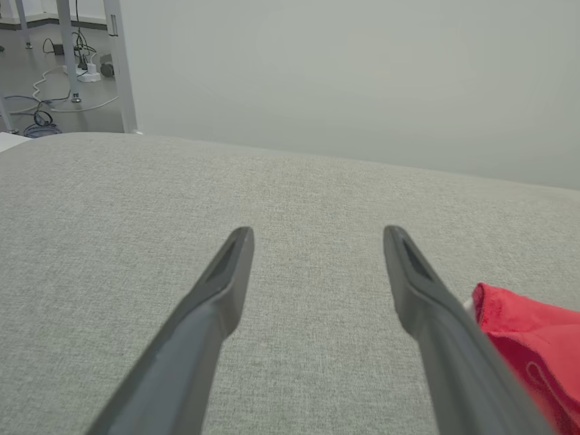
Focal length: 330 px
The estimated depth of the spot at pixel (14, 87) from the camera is 59.3 inches.
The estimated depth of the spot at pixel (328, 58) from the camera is 22.7 inches.
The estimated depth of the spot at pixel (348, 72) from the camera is 23.2 inches.
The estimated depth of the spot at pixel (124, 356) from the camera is 7.3 inches.
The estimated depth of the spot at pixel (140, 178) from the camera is 13.0 inches.
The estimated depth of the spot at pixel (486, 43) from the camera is 21.2 inches.
